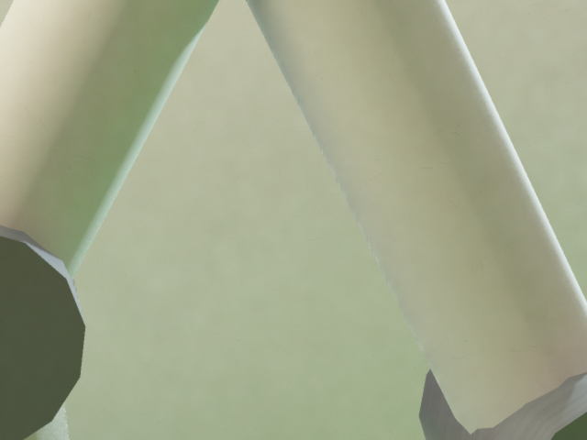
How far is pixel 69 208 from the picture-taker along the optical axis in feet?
1.157

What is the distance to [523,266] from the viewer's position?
35.9cm

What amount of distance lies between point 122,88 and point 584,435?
0.179 m

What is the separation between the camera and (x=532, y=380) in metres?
0.362

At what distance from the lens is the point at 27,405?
350 mm

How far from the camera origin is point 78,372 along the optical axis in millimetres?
352

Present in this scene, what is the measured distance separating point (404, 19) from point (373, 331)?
1.346 ft

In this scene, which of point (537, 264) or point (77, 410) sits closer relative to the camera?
point (537, 264)

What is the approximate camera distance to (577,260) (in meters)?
0.656

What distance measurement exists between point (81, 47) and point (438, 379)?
0.164m

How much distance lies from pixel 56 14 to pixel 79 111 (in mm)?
30

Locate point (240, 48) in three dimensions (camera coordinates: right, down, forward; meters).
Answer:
(-0.034, -0.110, 0.715)

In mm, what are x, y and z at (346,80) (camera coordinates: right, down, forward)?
(16, -43, 347)

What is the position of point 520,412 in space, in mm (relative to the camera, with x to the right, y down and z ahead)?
(74, 63, 363)

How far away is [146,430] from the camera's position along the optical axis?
84.6 cm

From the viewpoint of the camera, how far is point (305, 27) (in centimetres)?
34.7

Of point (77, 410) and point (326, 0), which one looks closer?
point (326, 0)

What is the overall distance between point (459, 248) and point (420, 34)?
68 mm

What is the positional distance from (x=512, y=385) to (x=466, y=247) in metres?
0.048

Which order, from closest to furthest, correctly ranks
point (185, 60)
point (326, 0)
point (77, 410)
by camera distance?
point (326, 0)
point (185, 60)
point (77, 410)

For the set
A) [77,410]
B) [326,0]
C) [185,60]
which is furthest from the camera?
[77,410]

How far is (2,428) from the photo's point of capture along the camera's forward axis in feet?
1.149
